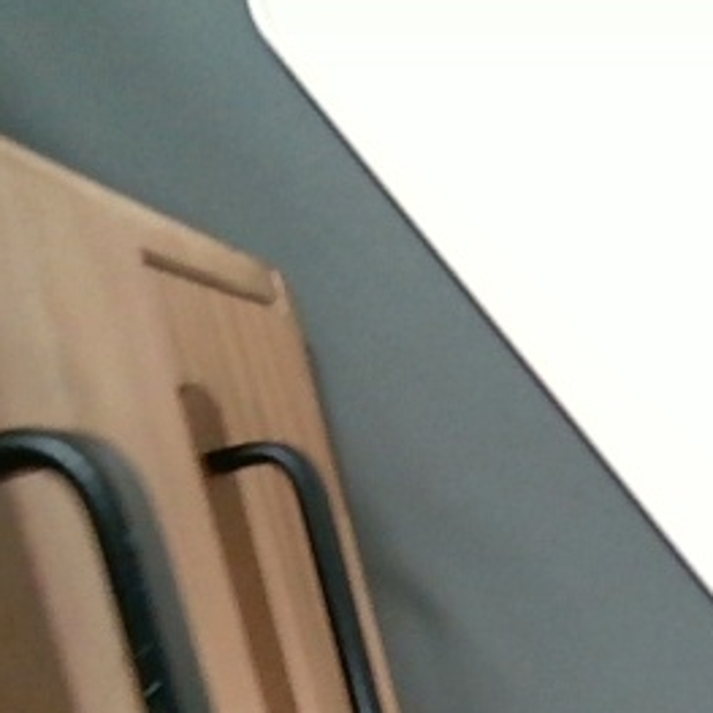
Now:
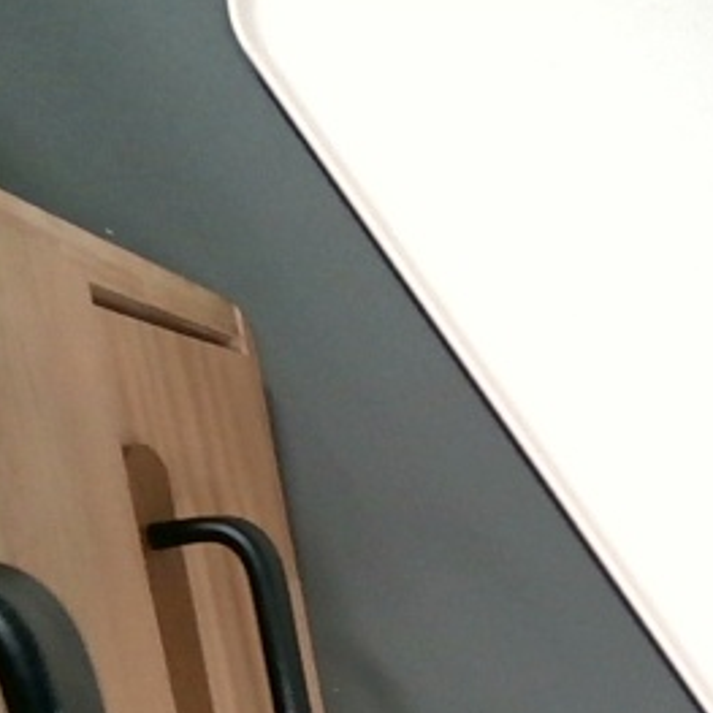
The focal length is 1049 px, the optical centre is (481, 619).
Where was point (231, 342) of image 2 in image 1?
[272, 302]
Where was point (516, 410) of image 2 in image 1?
[532, 344]
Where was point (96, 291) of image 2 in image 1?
[147, 253]
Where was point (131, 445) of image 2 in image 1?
[186, 386]
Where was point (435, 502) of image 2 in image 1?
[464, 436]
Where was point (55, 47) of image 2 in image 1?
[97, 52]
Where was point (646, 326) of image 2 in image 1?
[646, 256]
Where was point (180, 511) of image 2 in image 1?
[231, 440]
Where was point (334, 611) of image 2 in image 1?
[380, 543]
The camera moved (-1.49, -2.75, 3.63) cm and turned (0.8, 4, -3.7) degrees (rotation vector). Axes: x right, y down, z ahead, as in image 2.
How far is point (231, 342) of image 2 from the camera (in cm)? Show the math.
Same point in image 1: (272, 302)
Lens distortion: small
With the camera's turn undone = (272, 302) rotated by (-0.8, -4, 3.7) degrees = (217, 298)
Shift in y = 298 - 342 = -44 px
Pixels from centre = 298 - 619 = -321 px
Depth = (focal length · move down - pixels from centre · move ahead) / shift = (1049 · (-2.75) - (-321) · 3.63) / (-44) = (-2884.75 - (-1165.23)) / (-44) = -1719.52 / (-44) = 39.1 cm
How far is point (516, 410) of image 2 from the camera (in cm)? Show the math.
Same point in image 1: (532, 344)
Lens distortion: small
With the camera's turn undone = (532, 344) rotated by (-0.8, -4, 3.7) degrees = (476, 361)
Shift in y = 361 - 410 = -49 px
Pixels from centre = 361 - 619 = -258 px
Depth = (focal length · move down - pixels from centre · move ahead) / shift = (1049 · (-2.75) - (-258) · 3.63) / (-49) = (-2884.75 - (-936.54)) / (-49) = -1948.21 / (-49) = 39.8 cm
